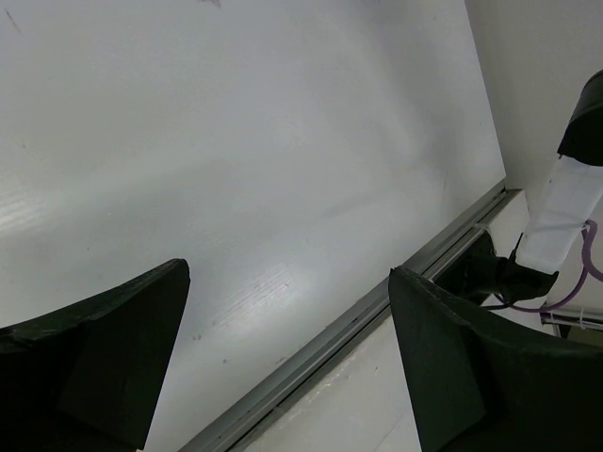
> Which would the camera see as farther away: pixel 91,171 or pixel 369,248?
Pixel 369,248.
> If you stretched a string from pixel 215,170 straight to pixel 296,40, how long would it be? A rough figure will do.
I'd say 20cm.
> Which is the far one, pixel 296,40 or pixel 215,170?
Pixel 296,40 is further away.
> I want to know how far pixel 333,239 is from the camera. A rough figure will do.
That's 46cm.
> Is it pixel 494,151 or pixel 307,38 that's closer to the camera?
Closer: pixel 307,38
> Judging from the image, how far is pixel 333,239 from pixel 494,151? A rough figure will do.
The distance is about 48cm.
